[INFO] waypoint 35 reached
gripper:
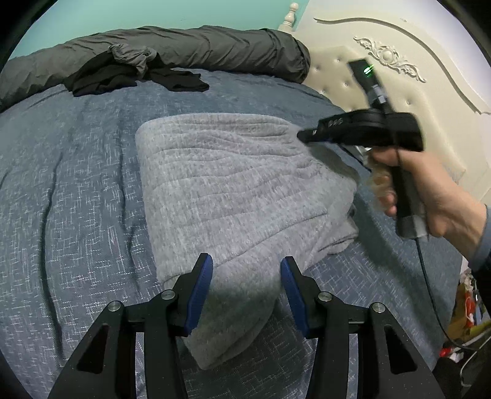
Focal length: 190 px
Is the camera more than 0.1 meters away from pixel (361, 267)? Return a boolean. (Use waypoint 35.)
true
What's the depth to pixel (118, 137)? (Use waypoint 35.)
0.229 meters
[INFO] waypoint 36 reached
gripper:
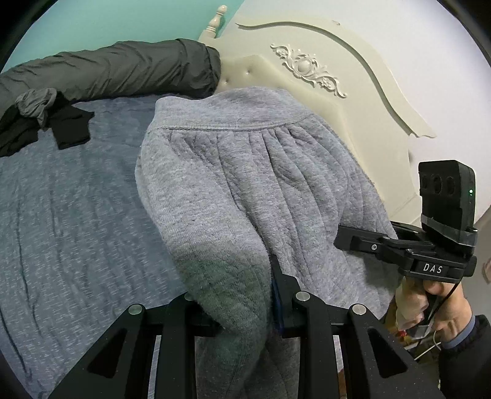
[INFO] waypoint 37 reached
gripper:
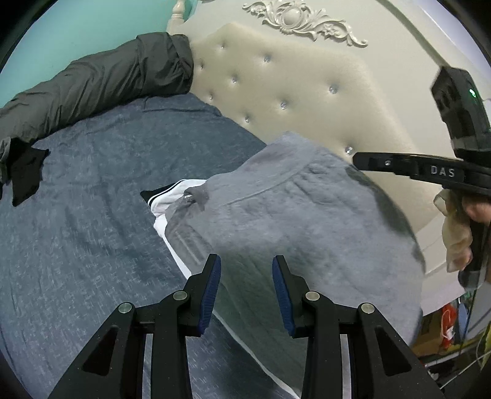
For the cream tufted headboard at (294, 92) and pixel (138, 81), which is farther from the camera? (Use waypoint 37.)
pixel (138, 81)
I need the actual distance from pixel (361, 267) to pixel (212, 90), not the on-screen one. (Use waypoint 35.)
0.530 meters
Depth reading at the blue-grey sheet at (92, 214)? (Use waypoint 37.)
0.276 meters
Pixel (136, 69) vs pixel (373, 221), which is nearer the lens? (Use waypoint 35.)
pixel (373, 221)
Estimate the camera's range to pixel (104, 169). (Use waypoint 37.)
0.347 meters
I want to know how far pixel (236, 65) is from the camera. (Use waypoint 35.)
0.657 meters
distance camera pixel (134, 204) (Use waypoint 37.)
0.320 meters
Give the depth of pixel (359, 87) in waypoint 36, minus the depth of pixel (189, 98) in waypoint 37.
-0.168 meters
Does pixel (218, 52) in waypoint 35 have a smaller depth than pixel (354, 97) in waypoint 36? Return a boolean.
false
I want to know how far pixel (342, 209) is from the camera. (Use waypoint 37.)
0.148 meters
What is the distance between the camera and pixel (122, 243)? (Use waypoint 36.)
0.303 meters
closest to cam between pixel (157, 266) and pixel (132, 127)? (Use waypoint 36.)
pixel (157, 266)
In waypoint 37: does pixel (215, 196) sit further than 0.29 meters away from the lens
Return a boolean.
false
